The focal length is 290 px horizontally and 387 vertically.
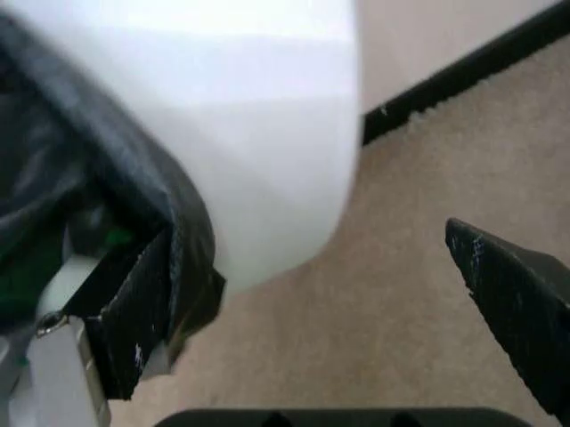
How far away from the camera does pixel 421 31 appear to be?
436mm

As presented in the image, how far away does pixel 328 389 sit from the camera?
1.443ft

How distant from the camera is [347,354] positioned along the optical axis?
0.445m

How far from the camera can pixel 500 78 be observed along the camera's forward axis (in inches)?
18.63

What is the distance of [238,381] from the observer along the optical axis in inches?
20.80

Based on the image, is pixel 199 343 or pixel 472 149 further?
pixel 199 343

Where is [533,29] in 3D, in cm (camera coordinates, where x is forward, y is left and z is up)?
(43.6, -39.0, 21.1)

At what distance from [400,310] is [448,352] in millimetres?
73

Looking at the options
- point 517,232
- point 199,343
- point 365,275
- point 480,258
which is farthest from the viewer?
point 199,343

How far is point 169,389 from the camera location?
60.3 centimetres

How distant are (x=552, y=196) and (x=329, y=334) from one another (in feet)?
1.123

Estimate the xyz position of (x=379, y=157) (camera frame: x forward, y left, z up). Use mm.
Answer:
(544, -190, 81)

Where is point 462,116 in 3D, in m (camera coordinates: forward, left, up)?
(0.485, -0.312, 0.125)

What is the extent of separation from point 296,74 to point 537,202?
0.435m

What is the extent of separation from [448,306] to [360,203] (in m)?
0.196

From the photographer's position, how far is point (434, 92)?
1.639 ft

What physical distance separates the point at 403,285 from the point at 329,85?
374 millimetres

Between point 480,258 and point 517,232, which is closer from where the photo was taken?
point 480,258

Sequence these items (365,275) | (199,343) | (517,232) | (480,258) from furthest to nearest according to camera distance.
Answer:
(199,343) > (365,275) > (517,232) > (480,258)

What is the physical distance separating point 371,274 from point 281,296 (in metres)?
0.171

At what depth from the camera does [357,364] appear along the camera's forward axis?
1.416 ft

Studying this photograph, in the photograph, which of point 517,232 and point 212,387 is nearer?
point 517,232

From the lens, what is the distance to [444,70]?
478mm
